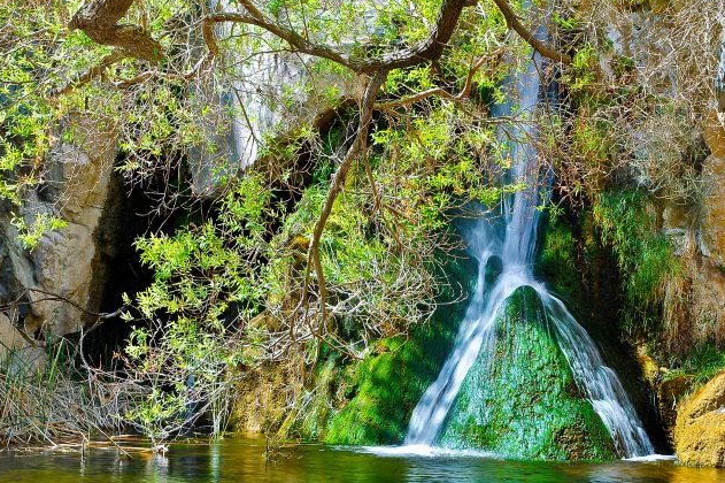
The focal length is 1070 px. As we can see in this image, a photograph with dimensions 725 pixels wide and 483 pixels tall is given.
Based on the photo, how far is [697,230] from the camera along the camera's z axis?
12751 millimetres

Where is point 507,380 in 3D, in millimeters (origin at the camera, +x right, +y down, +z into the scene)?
(1749, 1671, 12790)

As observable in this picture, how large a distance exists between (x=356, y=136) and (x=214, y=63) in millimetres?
1267

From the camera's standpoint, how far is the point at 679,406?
1217cm

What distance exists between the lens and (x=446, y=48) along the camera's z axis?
8.51 meters

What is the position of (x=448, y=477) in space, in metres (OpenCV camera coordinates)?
(0.80, 2.20, 9.83)

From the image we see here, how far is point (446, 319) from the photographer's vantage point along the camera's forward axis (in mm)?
14007

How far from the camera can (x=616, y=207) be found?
13629 mm

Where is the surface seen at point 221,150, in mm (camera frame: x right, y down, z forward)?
(-1549, -993, 11952)

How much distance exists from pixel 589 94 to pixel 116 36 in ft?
21.7

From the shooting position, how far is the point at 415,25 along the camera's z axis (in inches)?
386

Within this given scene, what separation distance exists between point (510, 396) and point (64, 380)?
218 inches

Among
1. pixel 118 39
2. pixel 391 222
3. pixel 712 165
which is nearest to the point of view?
pixel 118 39

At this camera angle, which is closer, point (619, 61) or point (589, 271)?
point (619, 61)

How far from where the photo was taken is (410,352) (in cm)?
1419

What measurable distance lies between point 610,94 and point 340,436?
5.75 meters

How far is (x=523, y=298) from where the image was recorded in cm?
1342

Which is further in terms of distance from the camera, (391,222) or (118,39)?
(391,222)

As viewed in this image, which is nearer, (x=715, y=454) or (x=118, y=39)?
(x=118, y=39)

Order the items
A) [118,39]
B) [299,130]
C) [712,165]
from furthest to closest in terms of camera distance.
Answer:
[712,165] > [299,130] > [118,39]

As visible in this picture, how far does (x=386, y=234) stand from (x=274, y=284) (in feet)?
3.36

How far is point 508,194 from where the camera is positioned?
47.5 feet

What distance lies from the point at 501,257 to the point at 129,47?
8.33 meters
